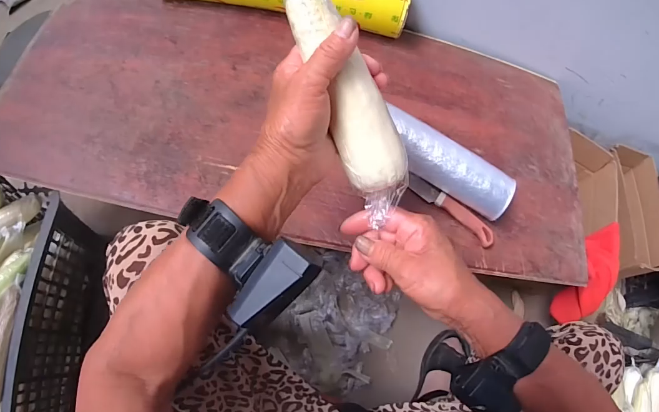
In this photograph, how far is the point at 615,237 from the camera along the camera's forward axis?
1.839 ft

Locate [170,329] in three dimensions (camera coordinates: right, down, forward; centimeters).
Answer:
(-10.9, 8.4, 23.7)

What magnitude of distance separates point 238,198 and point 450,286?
17.3cm

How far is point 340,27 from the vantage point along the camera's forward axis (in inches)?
9.66

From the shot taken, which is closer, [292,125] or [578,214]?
[292,125]

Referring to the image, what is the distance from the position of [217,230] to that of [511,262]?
397 mm

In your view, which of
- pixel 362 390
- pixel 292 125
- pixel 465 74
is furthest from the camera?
pixel 362 390

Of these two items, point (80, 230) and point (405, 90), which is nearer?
point (405, 90)

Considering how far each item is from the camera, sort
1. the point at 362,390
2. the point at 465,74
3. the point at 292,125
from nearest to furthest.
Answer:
the point at 292,125 → the point at 465,74 → the point at 362,390

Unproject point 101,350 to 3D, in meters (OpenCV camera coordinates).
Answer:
(-0.162, 0.102, 0.223)

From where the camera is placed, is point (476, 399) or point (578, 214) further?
point (578, 214)

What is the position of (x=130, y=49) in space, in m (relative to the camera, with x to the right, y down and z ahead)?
(-0.311, -0.243, 0.505)

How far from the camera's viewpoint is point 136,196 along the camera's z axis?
0.43 meters

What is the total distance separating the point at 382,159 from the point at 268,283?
0.12m

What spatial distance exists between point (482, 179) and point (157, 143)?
0.41 meters

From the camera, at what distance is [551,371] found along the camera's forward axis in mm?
264

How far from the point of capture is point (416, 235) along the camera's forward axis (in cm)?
31.0

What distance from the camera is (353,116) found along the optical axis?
27.7 centimetres

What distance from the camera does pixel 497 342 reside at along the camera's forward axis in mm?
279

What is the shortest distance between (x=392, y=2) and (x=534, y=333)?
482mm

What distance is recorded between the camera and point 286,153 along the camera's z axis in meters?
0.26

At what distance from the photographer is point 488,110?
55.9cm

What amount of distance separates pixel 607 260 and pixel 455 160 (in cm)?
37.2
